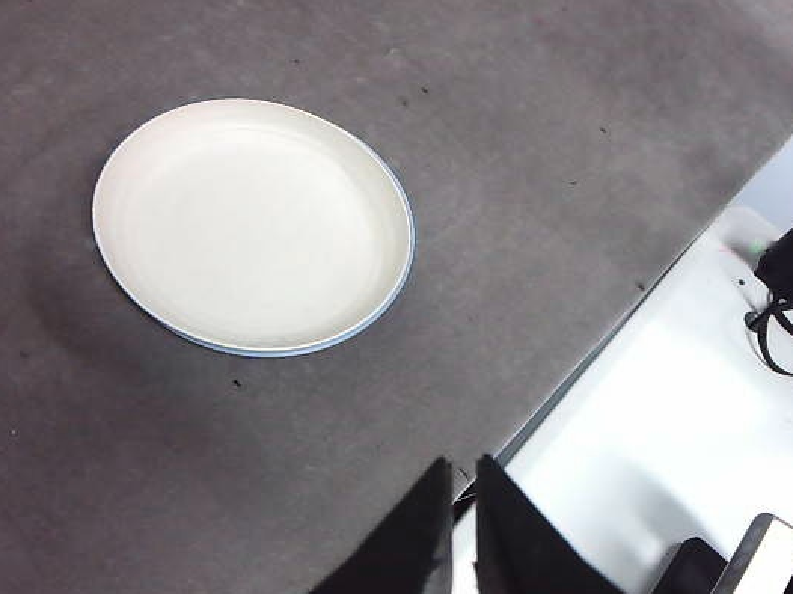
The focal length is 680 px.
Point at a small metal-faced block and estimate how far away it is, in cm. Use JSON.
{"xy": [757, 584], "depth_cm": 37.8}
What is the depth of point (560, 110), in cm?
62.1
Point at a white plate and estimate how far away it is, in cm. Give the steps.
Location: (251, 222)
Edges: (94, 227), (413, 227)
Size in the image = 413 − 94 = 319 px
Real size ≈ 21.0 cm
Distance = focal length × real size ÷ size in the image = 680 × 21.0 ÷ 319 = 44.8 cm
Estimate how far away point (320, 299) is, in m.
0.475
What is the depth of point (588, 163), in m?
0.603
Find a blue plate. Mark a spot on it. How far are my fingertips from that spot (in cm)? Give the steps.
Where the fingertips would meet: at (470, 477), depth ≈ 12.3 cm
Blue plate: at (401, 273), depth ≈ 49.0 cm
Ahead = object depth − fingertip depth = 49.0 − 12.3 = 36.7 cm
Right of the fingertips ≈ -4.6 cm
Down from the fingertips ≈ -5.8 cm
Total distance = √(ahead² + right² + down²) = √(36.7² + (-4.6)² + (-5.8)²) = 37.4 cm
